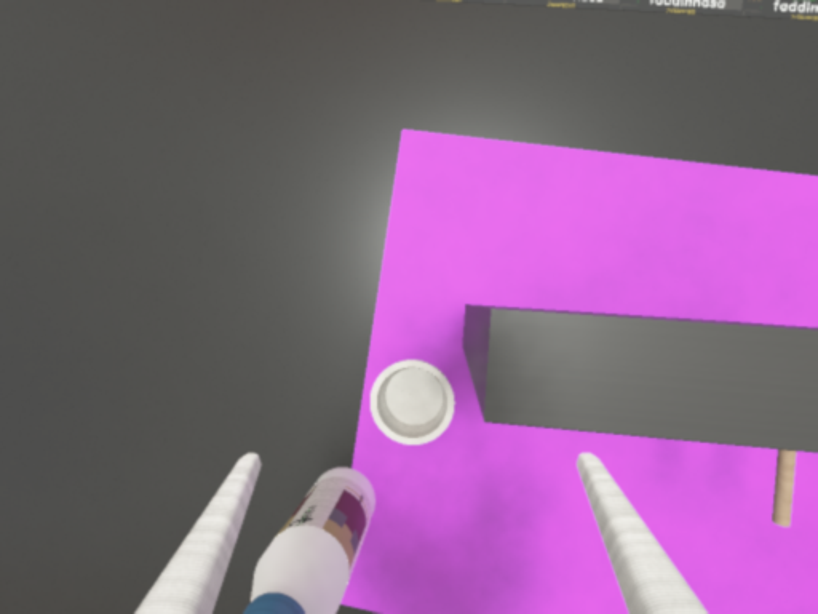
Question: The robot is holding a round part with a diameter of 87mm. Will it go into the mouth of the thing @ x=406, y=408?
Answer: Nope.

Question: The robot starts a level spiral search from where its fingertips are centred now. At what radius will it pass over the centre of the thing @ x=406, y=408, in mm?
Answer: 30

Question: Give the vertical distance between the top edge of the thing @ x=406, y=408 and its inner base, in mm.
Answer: 18

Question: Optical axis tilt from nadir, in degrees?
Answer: 6

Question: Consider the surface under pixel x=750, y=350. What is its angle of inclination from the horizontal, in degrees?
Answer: 0

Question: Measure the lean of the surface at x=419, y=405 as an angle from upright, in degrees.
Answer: 90

